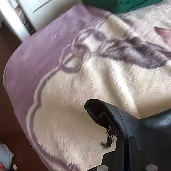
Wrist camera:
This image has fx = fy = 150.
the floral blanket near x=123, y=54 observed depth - 37.0 centimeters.
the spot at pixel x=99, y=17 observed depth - 49.6 centimeters.
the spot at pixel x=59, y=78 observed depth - 39.0 centimeters.
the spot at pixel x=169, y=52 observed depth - 33.4 centimeters.
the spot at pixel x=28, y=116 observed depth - 37.2 centimeters.
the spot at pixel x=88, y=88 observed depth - 34.2 centimeters.
